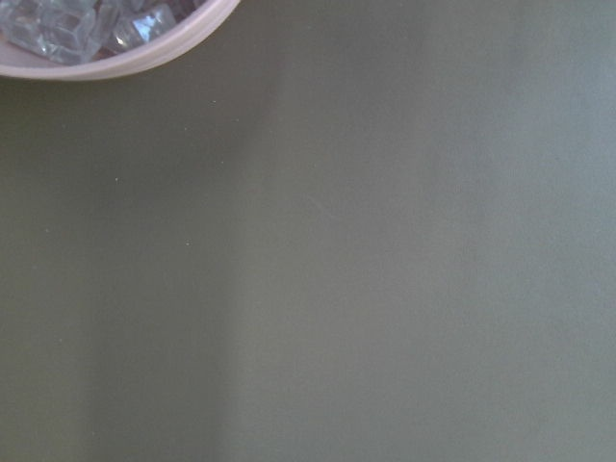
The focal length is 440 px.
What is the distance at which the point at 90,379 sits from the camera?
283 mm

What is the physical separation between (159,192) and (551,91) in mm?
244

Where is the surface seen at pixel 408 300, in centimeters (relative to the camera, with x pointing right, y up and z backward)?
(6.3, -4.5, -28.0)

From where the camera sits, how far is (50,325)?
0.279 metres

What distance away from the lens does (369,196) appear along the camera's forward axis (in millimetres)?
273

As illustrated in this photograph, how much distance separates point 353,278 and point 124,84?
0.181 metres

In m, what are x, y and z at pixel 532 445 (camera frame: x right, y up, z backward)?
(0.147, -0.141, -0.291)

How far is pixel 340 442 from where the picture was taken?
0.949ft

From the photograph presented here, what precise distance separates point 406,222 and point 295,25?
0.135 m

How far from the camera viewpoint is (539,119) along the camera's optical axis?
269mm

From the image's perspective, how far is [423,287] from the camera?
279 mm

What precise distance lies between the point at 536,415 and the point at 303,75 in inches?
10.31

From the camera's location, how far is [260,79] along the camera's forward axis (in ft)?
0.869

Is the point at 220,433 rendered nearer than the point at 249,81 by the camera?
No

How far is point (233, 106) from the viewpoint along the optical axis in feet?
0.874

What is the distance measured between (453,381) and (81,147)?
274 millimetres

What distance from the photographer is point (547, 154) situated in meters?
0.271

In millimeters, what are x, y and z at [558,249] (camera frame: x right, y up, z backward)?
(156, -13, -278)

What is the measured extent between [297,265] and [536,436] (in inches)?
7.60
